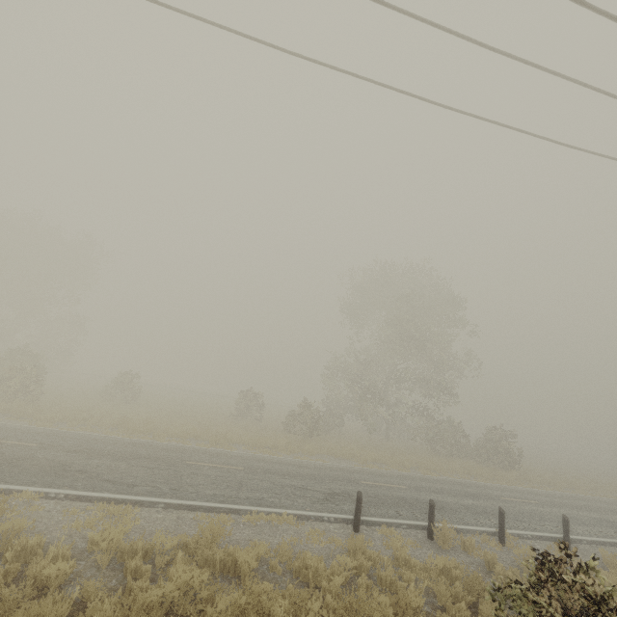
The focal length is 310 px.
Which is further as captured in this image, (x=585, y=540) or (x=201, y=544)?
(x=585, y=540)

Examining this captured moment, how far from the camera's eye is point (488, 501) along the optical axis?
13.9 meters

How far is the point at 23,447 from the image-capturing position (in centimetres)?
1052

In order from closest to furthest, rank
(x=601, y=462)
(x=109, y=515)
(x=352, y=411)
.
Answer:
(x=109, y=515) < (x=352, y=411) < (x=601, y=462)

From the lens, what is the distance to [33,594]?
4832 mm

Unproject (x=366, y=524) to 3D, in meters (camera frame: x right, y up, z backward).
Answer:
(1.80, -6.69, -9.54)

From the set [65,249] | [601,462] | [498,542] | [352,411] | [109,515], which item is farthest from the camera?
[601,462]

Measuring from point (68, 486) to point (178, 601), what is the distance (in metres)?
5.31

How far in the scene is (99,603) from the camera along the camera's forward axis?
4.64 meters

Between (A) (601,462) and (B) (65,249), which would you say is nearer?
(B) (65,249)

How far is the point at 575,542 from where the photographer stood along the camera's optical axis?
1117 cm

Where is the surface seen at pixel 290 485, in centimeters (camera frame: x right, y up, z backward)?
(-66, -657, -1145)

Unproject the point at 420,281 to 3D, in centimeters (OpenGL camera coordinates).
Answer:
(1178, 278, -3234)

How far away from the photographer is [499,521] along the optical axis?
33.0 ft

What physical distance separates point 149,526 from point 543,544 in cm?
1259

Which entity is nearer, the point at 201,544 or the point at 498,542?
the point at 201,544

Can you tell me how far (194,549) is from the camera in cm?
618

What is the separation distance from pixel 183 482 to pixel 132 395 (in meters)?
21.0

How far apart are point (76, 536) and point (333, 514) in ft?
21.9

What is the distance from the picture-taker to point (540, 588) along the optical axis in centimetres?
479
